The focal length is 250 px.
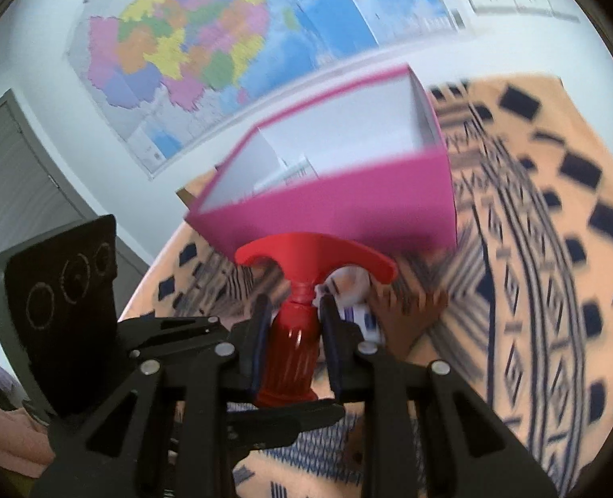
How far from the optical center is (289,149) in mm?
439

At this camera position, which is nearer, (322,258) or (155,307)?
(322,258)

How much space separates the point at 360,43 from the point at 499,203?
0.304 metres

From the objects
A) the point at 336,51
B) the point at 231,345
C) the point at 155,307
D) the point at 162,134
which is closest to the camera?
the point at 231,345

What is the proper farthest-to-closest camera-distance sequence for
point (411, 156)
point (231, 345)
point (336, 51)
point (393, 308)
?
point (336, 51), point (393, 308), point (411, 156), point (231, 345)

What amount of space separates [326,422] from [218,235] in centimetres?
24.8

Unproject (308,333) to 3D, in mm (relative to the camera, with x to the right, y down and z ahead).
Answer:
(1, 36, 102)

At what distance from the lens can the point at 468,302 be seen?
16.0 centimetres

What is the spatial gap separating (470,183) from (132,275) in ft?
5.350

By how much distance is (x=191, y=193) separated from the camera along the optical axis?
639 mm

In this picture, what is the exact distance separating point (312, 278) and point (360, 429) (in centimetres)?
12.5

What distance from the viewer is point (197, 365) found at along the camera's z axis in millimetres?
67

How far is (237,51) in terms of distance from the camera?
329 millimetres

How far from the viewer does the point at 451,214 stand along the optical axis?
16.4 cm

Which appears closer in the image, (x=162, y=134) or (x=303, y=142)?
(x=303, y=142)

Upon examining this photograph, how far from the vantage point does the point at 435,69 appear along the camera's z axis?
26.7 cm

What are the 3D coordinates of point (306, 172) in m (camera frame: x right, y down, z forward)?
(0.000, -0.095, 0.297)

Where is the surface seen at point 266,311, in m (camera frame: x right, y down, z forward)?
(-0.017, 0.028, 0.105)

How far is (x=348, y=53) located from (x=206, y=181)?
45.9 cm

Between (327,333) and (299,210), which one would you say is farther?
(299,210)

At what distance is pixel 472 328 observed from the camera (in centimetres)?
14.6

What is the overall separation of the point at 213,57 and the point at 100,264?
45.6cm

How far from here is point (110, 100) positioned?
1.516ft
